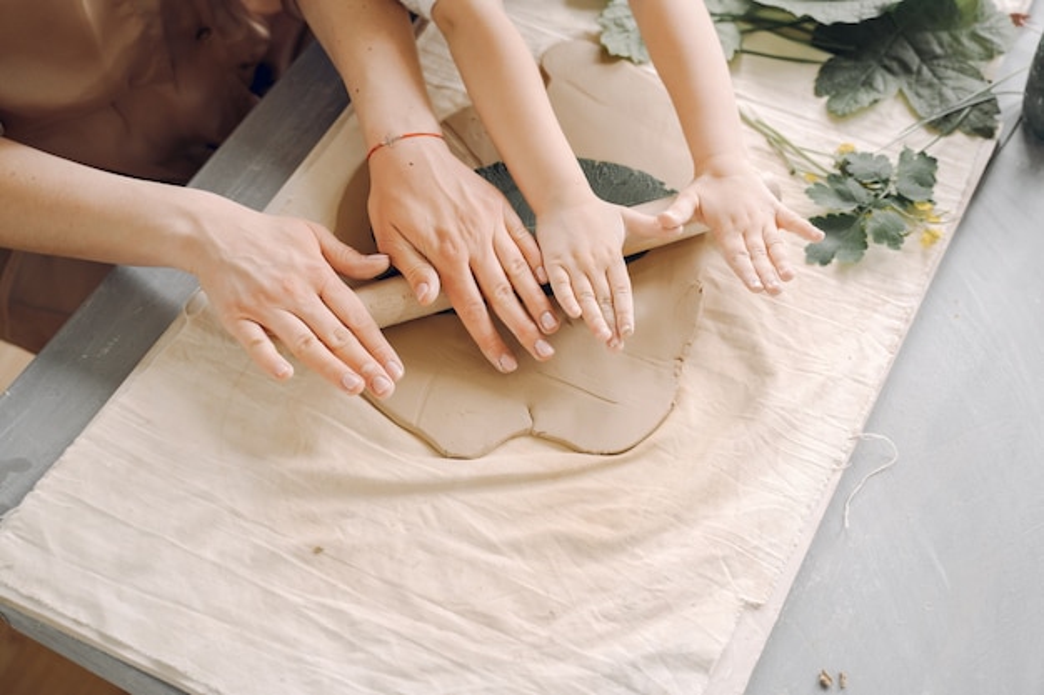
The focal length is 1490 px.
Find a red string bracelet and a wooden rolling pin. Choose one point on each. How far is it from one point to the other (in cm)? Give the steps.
Red string bracelet: pixel (401, 137), depth ≈ 111.9 cm
Wooden rolling pin: pixel (409, 309), depth ≈ 108.7 cm
Offset across the image ≈ 13.0 cm
Depth offset = 111.9 - 108.7 = 3.2 cm
Straight-line distance = sqrt(offset across the image^2 + depth offset^2) = sqrt(13.0^2 + 3.2^2) = 13.4 cm
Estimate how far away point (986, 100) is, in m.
1.24
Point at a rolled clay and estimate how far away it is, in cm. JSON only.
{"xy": [577, 365], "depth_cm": 110.0}
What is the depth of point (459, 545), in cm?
104.4
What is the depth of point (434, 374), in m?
1.10
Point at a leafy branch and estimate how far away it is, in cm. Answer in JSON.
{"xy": [861, 197], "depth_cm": 117.6}
